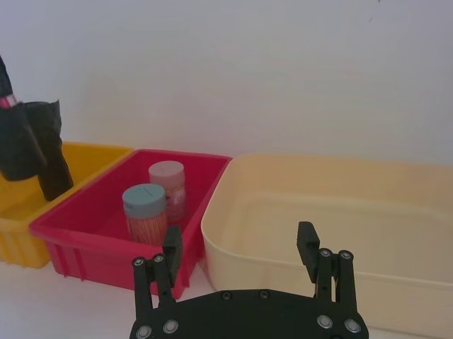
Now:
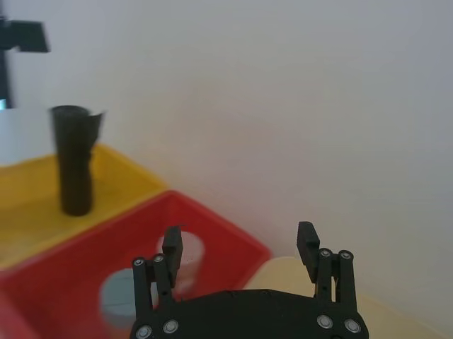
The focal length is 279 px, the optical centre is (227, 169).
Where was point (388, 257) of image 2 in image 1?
[326, 122]
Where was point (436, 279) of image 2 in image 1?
[357, 121]
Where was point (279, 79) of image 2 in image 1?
[209, 26]
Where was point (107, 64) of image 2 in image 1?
[57, 72]
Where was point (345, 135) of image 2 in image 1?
[267, 48]
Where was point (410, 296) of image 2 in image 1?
[348, 143]
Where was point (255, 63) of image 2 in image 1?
[186, 21]
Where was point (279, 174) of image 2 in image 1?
[234, 99]
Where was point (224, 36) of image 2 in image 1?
[156, 9]
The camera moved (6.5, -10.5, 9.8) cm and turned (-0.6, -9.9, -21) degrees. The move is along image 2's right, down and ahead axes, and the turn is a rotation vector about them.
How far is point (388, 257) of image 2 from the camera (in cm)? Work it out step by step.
Same point in image 1: (326, 122)
Lens distortion: small
With the camera's turn undone = (326, 122) rotated by (0.6, 9.9, 21) degrees = (396, 166)
Disparity in y = 166 - 257 = -91 px
Pixels from centre = 166 - 169 = -3 px
Depth = (focal length * move down - pixels from centre * move ahead) / disparity = (279 * (-10.5) - (-3) * 9.8) / (-91) = (-2929.5 - (-29.4)) / (-91) = -2900.1 / (-91) = 31.9 cm
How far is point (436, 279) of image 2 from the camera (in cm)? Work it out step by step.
Same point in image 1: (357, 121)
Lens distortion: small
With the camera's turn undone = (357, 121) rotated by (0.6, 9.9, 21) degrees = (431, 177)
Disparity in y = 177 - 279 = -102 px
Pixels from centre = 177 - 169 = 8 px
Depth = (focal length * move down - pixels from centre * move ahead) / disparity = (279 * (-10.5) - 8 * 9.8) / (-102) = (-2929.5 - 78.4) / (-102) = -3007.9 / (-102) = 29.5 cm
